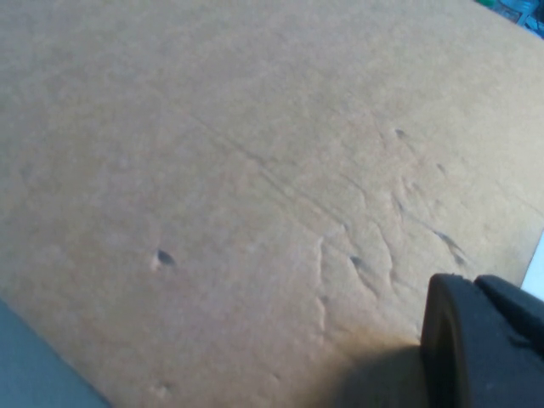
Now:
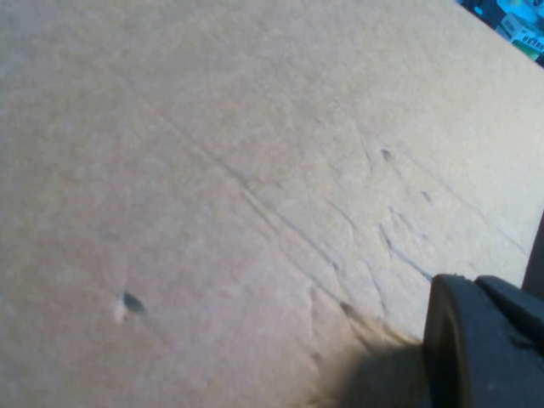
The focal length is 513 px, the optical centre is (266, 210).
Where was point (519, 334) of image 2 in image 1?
on the gripper
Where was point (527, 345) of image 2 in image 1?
on the gripper
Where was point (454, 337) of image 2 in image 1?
on the gripper
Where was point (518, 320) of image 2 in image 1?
on the gripper
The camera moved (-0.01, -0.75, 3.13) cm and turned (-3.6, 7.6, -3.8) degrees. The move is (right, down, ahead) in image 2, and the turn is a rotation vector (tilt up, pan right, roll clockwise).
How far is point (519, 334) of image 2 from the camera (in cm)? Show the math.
Same point in image 1: it moves with the camera, so can't triangulate
Estimated depth ≈ 9.0 cm
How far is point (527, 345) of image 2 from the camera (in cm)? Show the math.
Same point in image 1: it moves with the camera, so can't triangulate
Estimated depth ≈ 8.6 cm
